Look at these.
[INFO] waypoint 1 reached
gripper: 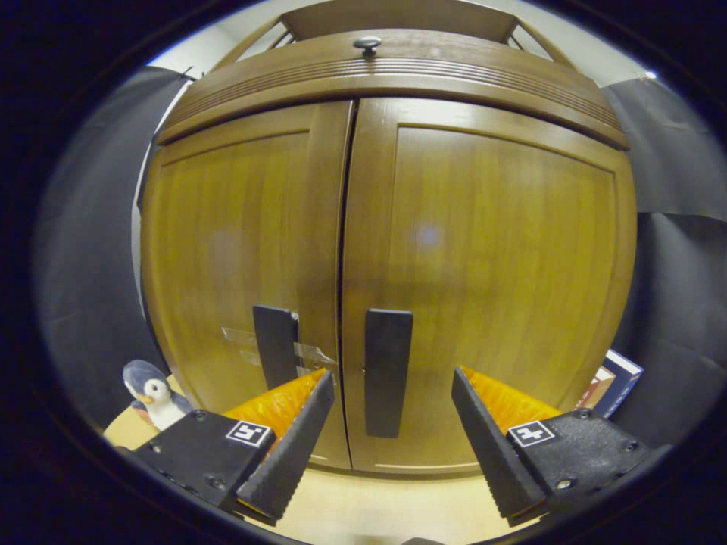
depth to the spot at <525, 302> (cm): 16
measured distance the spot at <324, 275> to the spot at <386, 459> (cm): 28
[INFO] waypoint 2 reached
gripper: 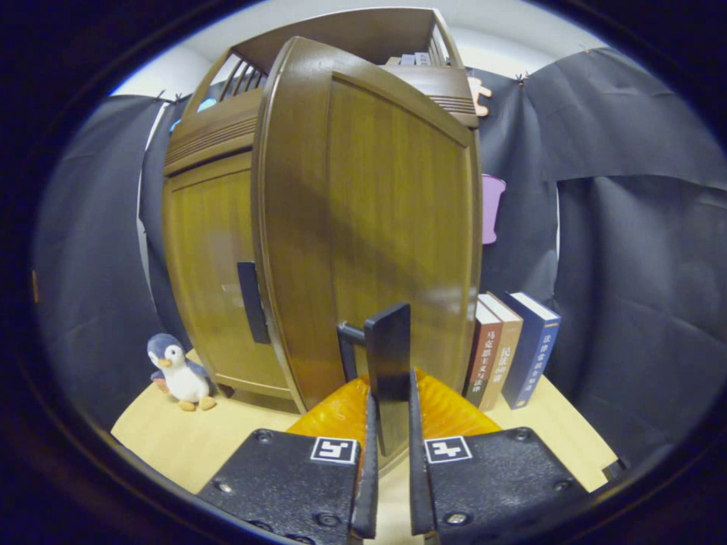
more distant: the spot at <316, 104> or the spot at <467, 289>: spot at <467, 289>
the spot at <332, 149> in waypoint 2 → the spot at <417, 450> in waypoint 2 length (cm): 17
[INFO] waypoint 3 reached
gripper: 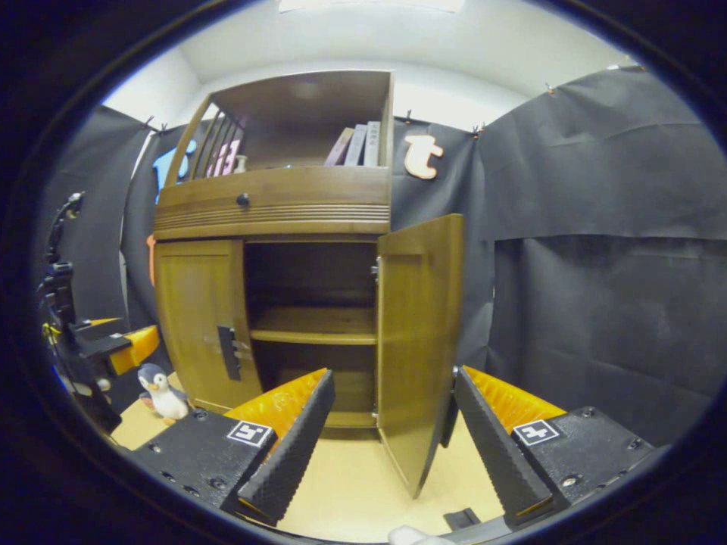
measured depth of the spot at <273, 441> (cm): 6
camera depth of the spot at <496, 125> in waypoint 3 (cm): 85
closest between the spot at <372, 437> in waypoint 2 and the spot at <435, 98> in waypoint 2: spot at <372, 437> in waypoint 2
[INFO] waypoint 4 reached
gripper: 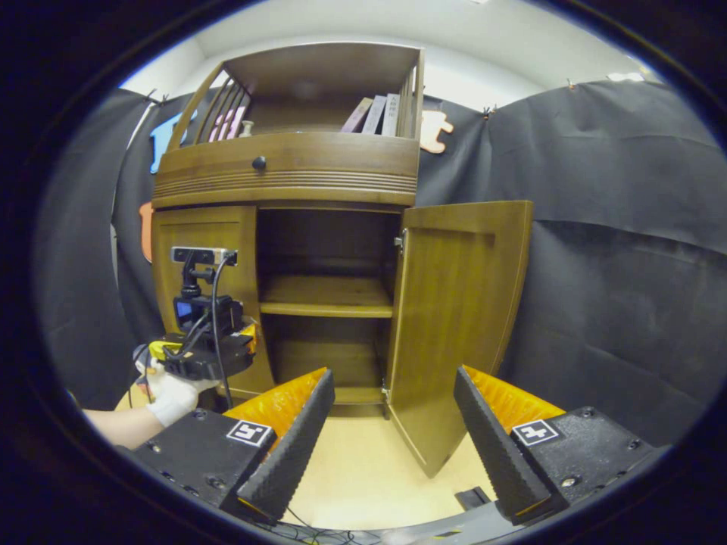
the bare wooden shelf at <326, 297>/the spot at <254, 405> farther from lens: bare wooden shelf at <326, 297>
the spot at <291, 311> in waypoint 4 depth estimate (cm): 46
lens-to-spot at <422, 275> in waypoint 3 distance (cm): 23
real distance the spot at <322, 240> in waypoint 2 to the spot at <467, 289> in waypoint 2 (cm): 24
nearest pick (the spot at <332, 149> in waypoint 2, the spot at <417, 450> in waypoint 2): spot at <417, 450> in waypoint 2
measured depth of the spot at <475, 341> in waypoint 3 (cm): 105
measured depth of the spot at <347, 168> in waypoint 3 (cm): 42
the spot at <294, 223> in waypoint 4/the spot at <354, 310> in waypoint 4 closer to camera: spot at <354, 310> in waypoint 4
